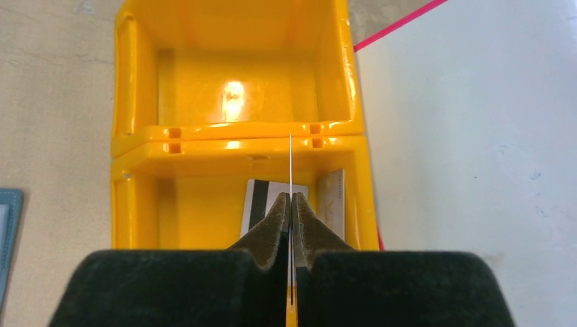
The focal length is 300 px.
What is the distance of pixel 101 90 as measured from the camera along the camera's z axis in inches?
9.91

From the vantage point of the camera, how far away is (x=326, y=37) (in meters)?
0.231

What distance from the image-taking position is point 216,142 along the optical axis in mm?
182

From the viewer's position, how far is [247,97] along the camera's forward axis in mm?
270

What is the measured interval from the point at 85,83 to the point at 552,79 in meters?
0.346

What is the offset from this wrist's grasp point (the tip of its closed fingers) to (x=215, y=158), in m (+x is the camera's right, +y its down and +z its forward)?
(-0.048, -0.022, 0.037)

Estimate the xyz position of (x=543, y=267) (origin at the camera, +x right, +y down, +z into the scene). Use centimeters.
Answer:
(15.5, 6.1, 18.1)

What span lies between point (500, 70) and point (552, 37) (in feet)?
0.099

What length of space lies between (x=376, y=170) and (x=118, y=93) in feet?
0.683

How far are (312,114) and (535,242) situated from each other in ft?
0.621

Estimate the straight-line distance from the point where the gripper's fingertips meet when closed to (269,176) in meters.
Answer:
0.110

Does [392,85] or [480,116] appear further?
[392,85]

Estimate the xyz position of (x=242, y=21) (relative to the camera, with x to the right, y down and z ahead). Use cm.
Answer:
(-4.2, -11.9, 23.9)

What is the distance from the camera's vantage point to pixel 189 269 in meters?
0.032

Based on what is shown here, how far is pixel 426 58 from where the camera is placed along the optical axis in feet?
0.720

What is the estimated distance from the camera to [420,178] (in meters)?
0.222

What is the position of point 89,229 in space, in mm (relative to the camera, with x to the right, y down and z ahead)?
(-162, 48, 232)

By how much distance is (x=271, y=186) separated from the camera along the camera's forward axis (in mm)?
257

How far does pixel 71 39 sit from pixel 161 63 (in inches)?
3.13

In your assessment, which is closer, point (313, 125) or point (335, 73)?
point (313, 125)

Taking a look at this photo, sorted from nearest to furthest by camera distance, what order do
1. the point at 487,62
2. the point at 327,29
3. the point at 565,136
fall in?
the point at 565,136 → the point at 487,62 → the point at 327,29

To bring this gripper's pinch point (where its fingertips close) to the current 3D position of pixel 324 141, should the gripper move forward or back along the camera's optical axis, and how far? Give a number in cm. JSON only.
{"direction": "forward", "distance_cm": 4.4}

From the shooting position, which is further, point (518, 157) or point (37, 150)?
point (37, 150)

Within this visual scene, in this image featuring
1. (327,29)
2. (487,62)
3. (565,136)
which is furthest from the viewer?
(327,29)

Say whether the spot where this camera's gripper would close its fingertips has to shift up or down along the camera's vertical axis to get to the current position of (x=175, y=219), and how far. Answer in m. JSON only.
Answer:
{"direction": "down", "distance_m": 0.026}

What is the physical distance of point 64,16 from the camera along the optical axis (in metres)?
0.258

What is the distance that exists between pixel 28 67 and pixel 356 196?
288mm
